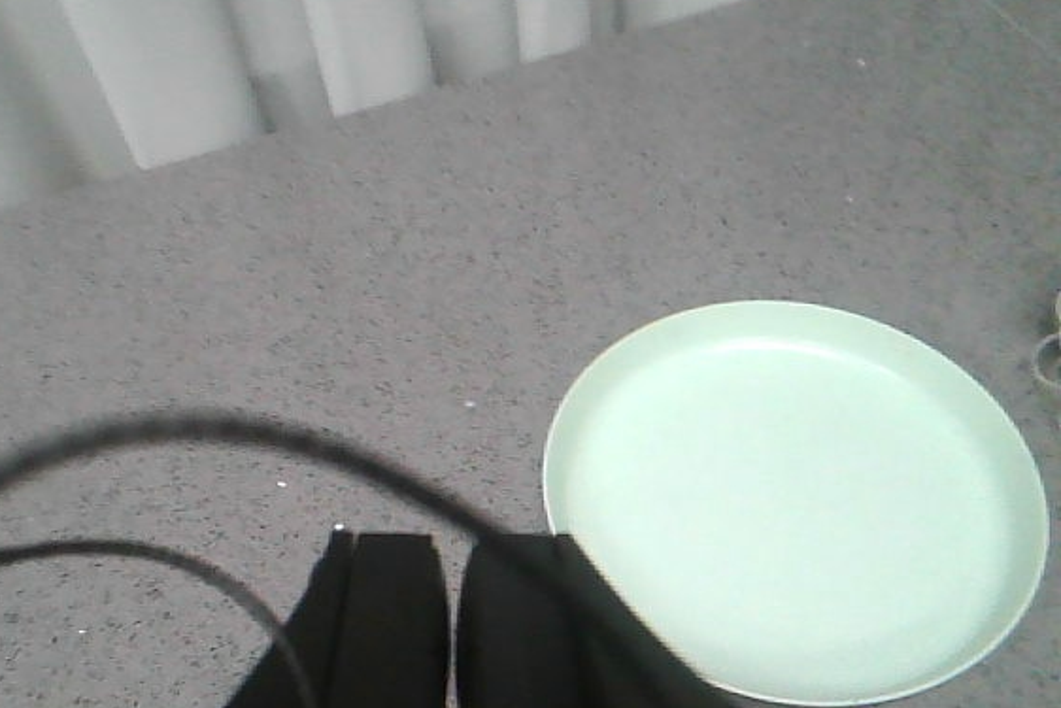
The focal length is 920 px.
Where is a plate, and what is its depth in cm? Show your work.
Pixel: (793, 486)
Edge pixels: (638, 330), (971, 664)
Apparent size = √((971 − 638)² + (664 − 330)²) = 472 px
Physical size ≈ 18.3 cm
Depth = focal length × physical size ÷ apparent size = 920 × 18.3 ÷ 472 = 35.7 cm
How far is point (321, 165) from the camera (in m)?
0.575
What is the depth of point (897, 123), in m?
0.517
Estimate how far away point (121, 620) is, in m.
0.391
